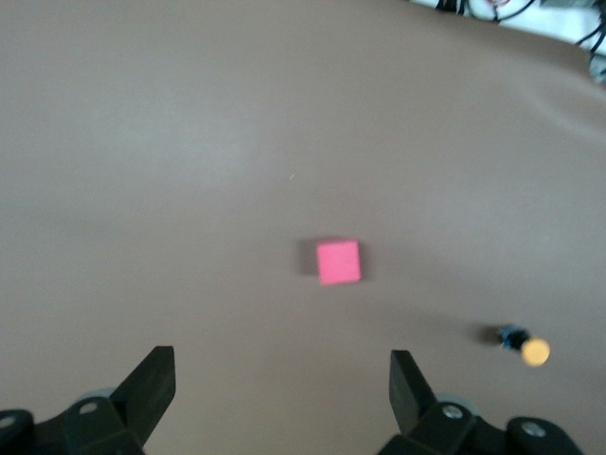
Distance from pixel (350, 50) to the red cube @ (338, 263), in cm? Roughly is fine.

34 cm

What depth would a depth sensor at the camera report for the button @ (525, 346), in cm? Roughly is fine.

55 cm

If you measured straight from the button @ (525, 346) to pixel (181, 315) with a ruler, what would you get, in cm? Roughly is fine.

55 cm

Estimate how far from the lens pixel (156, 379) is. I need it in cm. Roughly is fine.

13 cm

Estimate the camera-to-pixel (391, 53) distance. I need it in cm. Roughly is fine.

58 cm

